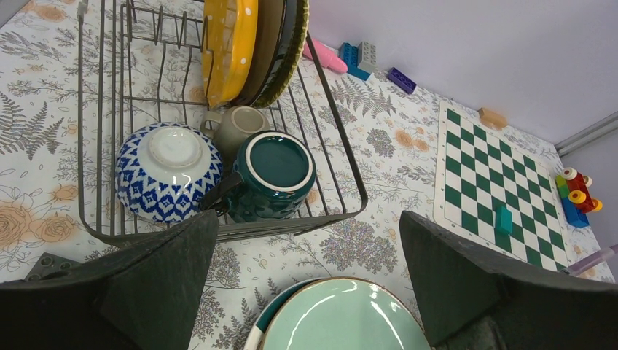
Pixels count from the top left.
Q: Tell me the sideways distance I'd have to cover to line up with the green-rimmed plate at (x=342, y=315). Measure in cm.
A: right by 3.9 cm
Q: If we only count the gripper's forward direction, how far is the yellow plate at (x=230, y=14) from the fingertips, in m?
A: 0.251 m
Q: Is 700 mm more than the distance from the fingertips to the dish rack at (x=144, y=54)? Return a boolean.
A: true
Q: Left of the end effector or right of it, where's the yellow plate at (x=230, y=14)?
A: left
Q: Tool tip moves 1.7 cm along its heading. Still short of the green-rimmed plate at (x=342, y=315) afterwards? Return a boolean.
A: true
